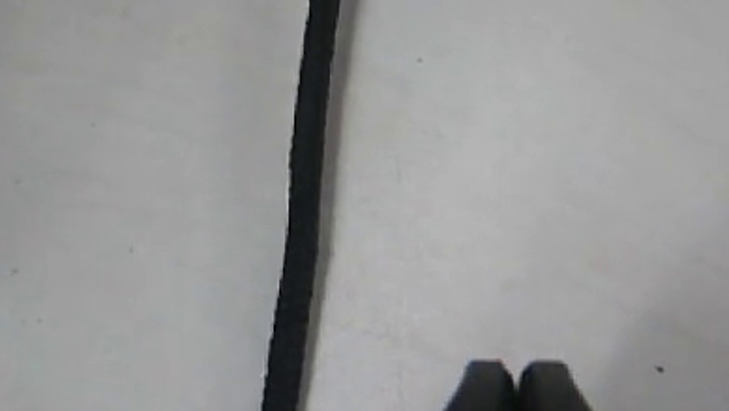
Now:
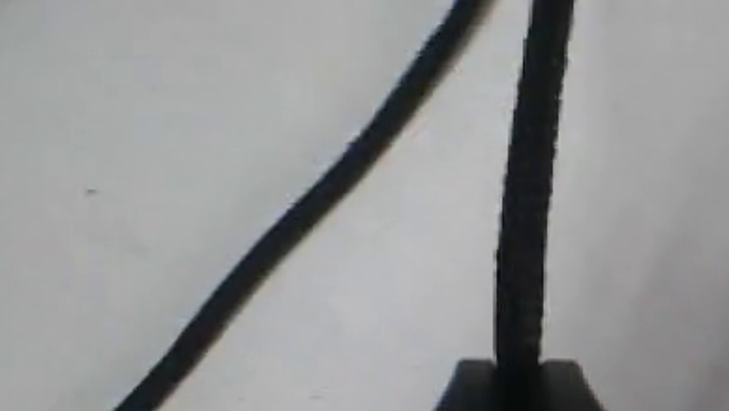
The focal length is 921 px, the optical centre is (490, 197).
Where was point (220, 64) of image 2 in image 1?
out of view
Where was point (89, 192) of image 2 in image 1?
out of view
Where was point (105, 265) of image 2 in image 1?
out of view
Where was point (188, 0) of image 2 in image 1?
out of view
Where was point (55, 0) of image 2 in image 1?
out of view
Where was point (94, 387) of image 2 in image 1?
out of view
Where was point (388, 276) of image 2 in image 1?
out of view
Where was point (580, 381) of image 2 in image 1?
on the gripper
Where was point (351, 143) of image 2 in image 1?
out of view
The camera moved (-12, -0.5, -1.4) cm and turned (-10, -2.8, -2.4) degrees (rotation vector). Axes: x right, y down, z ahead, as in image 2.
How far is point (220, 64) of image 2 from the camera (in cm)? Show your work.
Match in image 1: out of view, so can't triangulate
Depth by eye ≈ 23.0 cm
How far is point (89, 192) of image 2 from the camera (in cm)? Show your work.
Match in image 1: out of view, so can't triangulate
Depth by eye ≈ 23.7 cm
